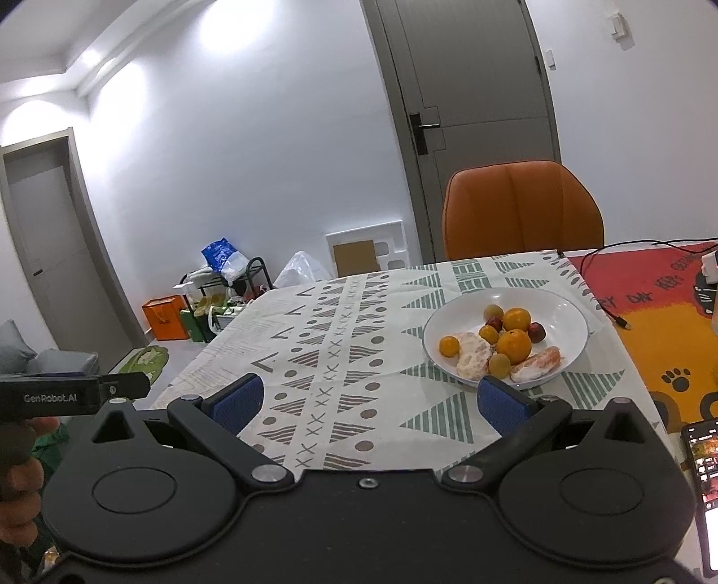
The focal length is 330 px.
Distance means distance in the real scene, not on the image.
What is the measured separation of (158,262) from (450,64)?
2.44m

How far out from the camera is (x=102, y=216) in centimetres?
203.7

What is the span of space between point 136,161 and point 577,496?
275.6 centimetres

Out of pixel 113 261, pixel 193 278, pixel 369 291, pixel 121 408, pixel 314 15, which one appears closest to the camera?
pixel 121 408

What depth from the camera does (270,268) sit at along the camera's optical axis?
2113 millimetres

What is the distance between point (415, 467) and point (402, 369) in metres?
0.15

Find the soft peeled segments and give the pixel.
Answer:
[474, 357]

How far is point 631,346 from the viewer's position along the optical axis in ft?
1.06

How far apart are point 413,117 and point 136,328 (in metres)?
2.64

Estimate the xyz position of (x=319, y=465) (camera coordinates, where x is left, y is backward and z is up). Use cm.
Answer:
(4.9, -30.0, -16.7)

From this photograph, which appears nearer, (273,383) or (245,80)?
(273,383)

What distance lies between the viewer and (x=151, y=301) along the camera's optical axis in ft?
7.84

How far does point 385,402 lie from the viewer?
0.37m

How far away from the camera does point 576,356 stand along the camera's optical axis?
291 millimetres

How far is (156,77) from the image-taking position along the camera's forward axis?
62.67 inches

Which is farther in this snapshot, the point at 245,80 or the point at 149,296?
the point at 149,296

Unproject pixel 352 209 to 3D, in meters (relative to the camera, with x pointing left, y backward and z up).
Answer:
(0.094, -1.859, 0.493)

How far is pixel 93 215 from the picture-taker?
1964 millimetres
